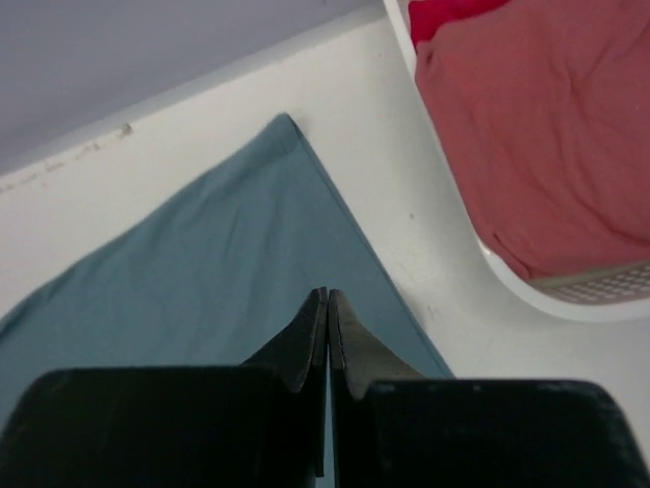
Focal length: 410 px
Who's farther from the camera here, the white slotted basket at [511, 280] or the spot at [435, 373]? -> The spot at [435, 373]
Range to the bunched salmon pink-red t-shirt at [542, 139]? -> Around 0.275 m
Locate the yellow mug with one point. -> Can't see any yellow mug
